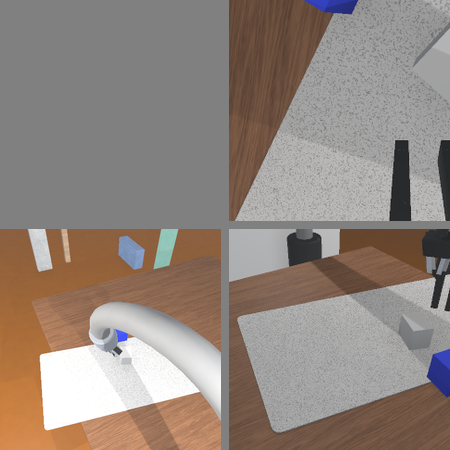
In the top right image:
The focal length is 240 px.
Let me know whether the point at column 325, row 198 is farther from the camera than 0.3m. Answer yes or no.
no
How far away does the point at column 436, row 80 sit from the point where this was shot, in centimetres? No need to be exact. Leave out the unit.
11
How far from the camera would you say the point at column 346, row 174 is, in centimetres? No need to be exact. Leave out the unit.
20
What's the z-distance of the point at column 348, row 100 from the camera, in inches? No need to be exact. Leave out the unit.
7
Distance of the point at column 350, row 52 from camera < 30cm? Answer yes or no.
yes
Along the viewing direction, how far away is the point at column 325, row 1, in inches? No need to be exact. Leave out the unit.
4
